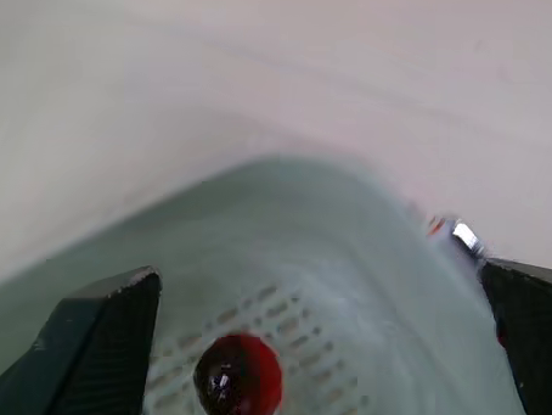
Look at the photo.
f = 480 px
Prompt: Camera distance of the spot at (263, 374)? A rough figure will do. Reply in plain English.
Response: From the viewpoint of this photo, the spot at (263, 374) is 6 inches away.

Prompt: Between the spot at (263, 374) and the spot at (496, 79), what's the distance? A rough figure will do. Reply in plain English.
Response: The real-world distance between the spot at (263, 374) and the spot at (496, 79) is approximately 8 inches.

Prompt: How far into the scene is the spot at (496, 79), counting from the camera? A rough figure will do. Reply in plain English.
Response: Measured from the camera, the spot at (496, 79) is 11 inches away.

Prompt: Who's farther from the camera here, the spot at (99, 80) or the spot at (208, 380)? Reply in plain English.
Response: Measured from the camera, the farther of the spot at (99, 80) and the spot at (208, 380) is the spot at (99, 80).

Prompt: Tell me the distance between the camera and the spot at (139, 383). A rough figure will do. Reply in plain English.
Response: The spot at (139, 383) sits 3 inches from the camera.

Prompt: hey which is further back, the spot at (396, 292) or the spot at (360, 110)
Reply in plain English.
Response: Between the spot at (396, 292) and the spot at (360, 110), the one lying at greater depth is the spot at (360, 110).

